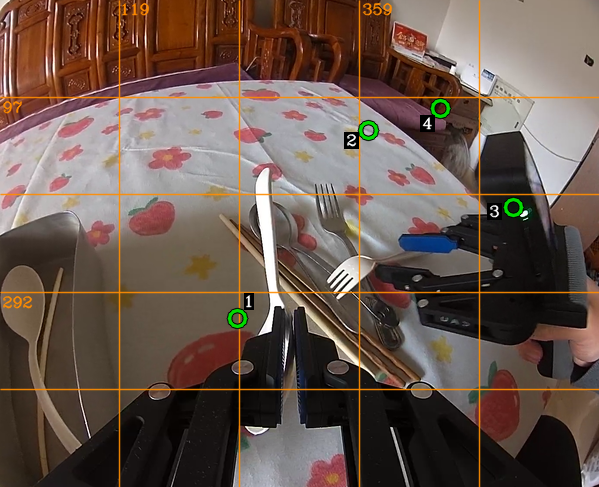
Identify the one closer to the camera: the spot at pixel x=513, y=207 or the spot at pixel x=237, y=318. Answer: Comparing the spot at pixel x=513, y=207 with the spot at pixel x=237, y=318, the nearer to the camera is the spot at pixel x=513, y=207.
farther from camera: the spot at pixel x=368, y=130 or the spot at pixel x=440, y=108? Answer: Of the spot at pixel x=368, y=130 and the spot at pixel x=440, y=108, the one with the larger depth is the spot at pixel x=440, y=108.
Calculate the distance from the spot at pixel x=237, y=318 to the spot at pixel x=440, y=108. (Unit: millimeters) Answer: The segment joining the spot at pixel x=237, y=318 and the spot at pixel x=440, y=108 has a length of 1349 millimetres.
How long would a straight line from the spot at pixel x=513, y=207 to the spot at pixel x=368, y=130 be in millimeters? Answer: The actual distance between the spot at pixel x=513, y=207 and the spot at pixel x=368, y=130 is close to 409 millimetres.
